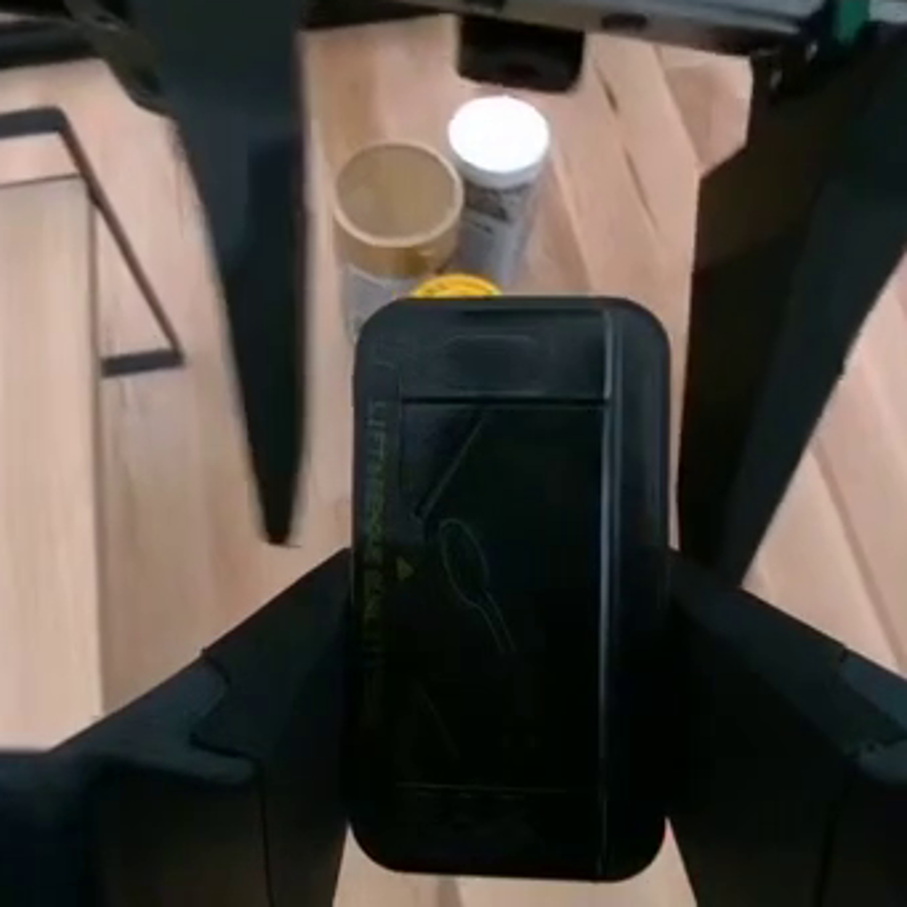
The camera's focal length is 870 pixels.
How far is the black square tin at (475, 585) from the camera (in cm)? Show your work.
Physical size: about 3.1 cm
Edge pixels: (355, 582), (669, 590)
Size in pixels = sqrt((669 - 355)^2 + (590 - 582)^2) = 314 px
Depth = focal length * physical size / size in pixels = 870 * 3.1 / 314 = 8.6 cm
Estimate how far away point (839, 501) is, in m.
0.437
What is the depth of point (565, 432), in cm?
8.4
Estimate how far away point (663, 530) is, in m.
0.086
